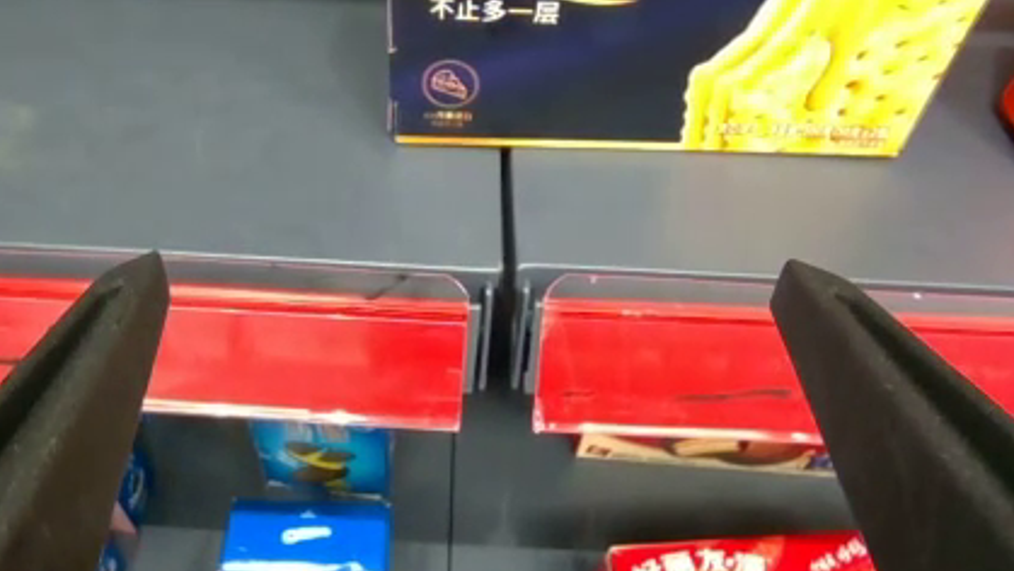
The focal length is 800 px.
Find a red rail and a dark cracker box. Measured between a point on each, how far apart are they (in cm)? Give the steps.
Red rail: at (255, 344), depth ≈ 22.1 cm
Dark cracker box: at (712, 6), depth ≈ 21.5 cm
Difference across the image ≈ 15.6 cm
Depth difference = 22.1 - 21.5 = 0.6 cm
Distance = √(difference across the image² + depth difference²) = √(15.6² + 0.6²) = 15.6 cm
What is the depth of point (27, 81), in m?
0.273
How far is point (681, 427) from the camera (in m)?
0.228
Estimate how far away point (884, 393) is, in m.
0.095
